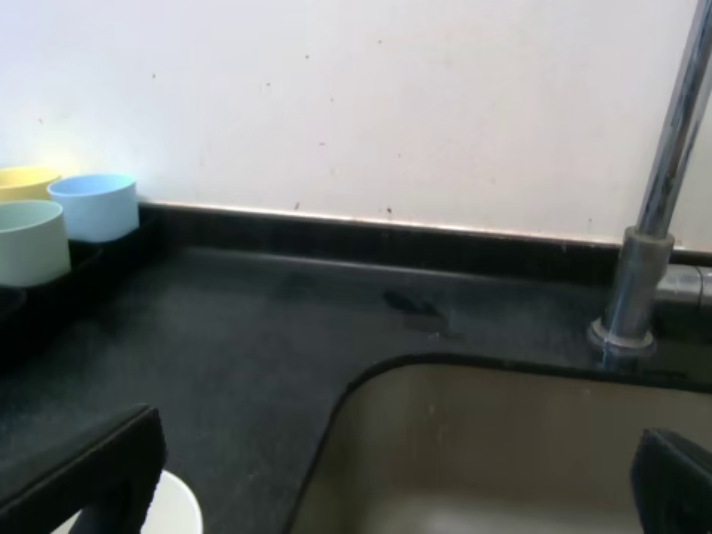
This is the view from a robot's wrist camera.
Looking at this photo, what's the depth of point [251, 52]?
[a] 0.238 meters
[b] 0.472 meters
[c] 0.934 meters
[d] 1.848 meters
b
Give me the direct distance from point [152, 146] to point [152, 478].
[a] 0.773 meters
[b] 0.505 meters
b
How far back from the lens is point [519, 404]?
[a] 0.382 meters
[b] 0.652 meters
a
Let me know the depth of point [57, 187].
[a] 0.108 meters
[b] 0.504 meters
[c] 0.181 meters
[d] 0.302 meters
b
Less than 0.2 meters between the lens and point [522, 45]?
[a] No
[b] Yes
a
